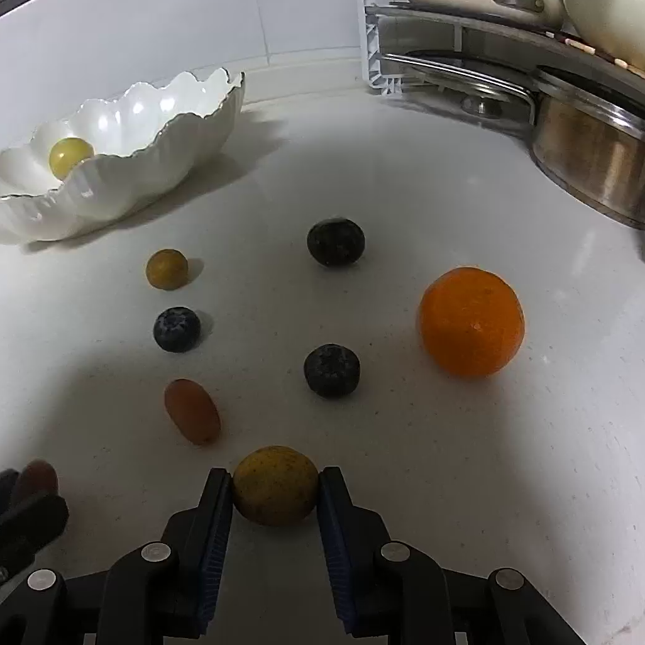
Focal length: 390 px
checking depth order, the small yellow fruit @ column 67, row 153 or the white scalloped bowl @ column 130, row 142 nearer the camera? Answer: The small yellow fruit.
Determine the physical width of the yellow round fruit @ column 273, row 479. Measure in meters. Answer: 0.025 meters.
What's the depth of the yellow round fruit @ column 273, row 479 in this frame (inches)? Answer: 4.3 inches.
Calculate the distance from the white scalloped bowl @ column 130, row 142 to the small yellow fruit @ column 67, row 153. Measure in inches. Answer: 3.4 inches.
